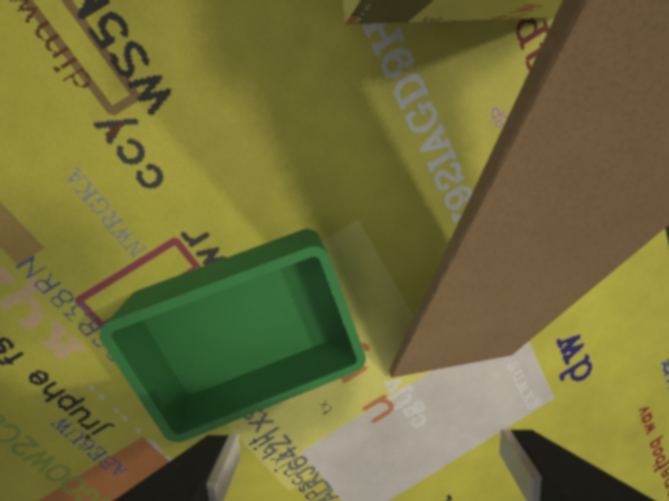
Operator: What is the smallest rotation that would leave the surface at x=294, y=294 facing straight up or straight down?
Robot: 0°
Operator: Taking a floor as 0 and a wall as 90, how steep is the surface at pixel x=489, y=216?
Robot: 39°
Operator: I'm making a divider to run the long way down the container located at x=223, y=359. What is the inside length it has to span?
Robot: 75 mm
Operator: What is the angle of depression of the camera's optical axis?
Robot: 72°
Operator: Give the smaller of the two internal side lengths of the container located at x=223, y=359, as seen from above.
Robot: 48 mm
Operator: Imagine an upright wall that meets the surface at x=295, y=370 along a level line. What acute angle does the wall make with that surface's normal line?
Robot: 90°
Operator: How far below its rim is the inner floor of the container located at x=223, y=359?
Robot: 24 mm
